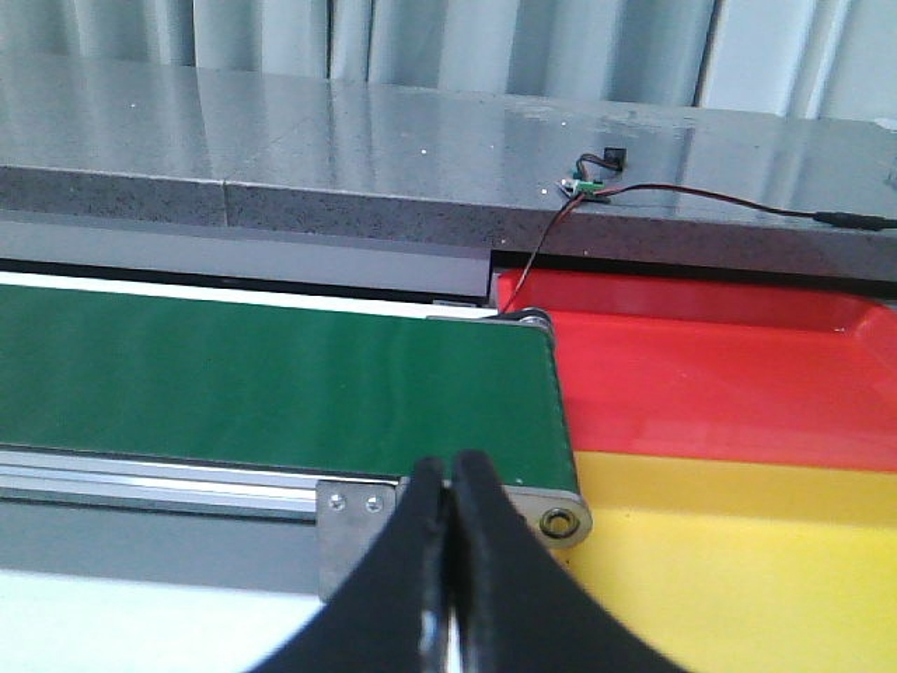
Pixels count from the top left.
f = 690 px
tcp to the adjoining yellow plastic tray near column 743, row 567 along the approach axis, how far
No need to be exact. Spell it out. One hundred eighty-five millimetres.
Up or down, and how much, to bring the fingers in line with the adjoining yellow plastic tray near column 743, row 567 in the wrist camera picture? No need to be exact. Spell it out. One hundred sixty-six millimetres down.
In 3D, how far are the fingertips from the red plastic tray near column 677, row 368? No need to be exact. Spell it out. Four hundred forty-seven millimetres.
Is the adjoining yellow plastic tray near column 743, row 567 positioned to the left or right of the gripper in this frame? Right.
